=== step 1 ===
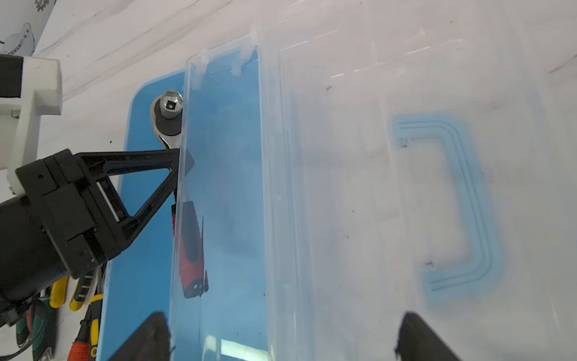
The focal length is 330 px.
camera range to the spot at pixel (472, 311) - 22.8 cm.
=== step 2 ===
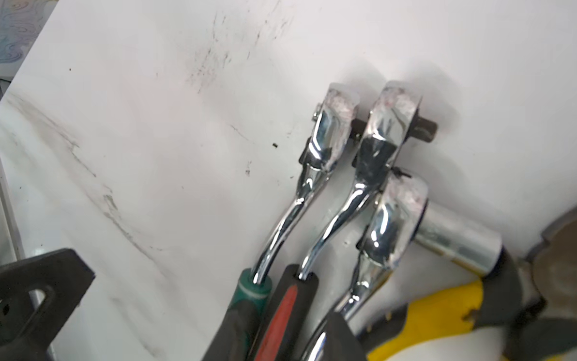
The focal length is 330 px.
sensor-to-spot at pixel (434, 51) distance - 13.0 cm.
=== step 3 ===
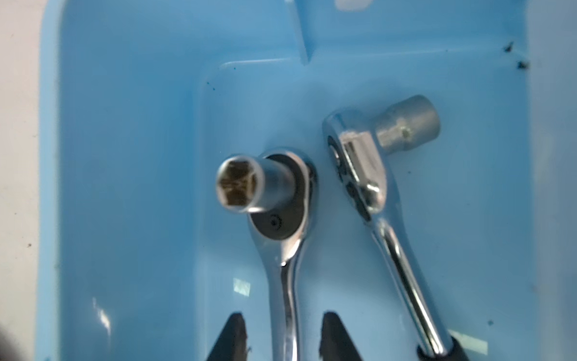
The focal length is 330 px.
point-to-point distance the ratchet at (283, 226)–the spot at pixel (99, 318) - 6.1 cm.
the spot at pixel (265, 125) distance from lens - 13.5 cm.
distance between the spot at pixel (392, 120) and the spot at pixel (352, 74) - 2.8 cm.
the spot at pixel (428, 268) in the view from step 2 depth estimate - 13.3 cm.
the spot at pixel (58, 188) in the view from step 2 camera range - 25.0 cm.
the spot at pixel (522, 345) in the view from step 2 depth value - 10.9 cm.
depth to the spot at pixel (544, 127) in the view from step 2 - 11.5 cm.
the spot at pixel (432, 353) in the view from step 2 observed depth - 13.3 cm.
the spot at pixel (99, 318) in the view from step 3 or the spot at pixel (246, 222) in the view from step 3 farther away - The spot at pixel (246, 222) in the view from step 3.
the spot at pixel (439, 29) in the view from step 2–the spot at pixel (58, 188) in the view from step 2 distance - 27.6 cm.
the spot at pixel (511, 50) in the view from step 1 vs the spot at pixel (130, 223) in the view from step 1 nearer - The spot at pixel (130, 223) in the view from step 1.
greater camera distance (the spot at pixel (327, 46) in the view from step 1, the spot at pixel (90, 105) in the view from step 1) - The spot at pixel (90, 105) in the view from step 1.
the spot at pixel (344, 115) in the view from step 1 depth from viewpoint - 29.6 cm.
